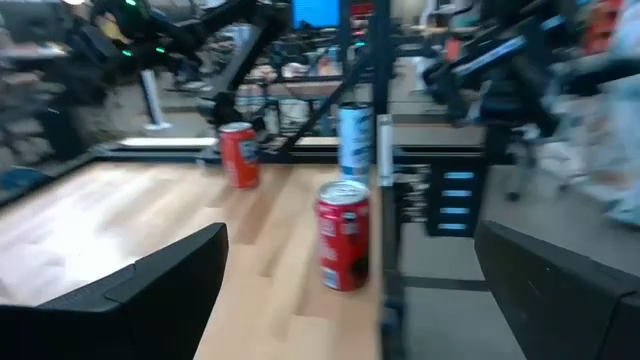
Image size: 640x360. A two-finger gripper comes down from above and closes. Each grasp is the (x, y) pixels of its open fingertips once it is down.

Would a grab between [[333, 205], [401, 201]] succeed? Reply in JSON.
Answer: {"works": false, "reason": "finger_hits_object"}

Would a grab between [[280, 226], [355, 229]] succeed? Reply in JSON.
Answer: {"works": false, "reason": "slips"}

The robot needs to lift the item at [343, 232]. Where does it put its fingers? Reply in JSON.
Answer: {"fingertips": [[307, 215], [379, 214]]}

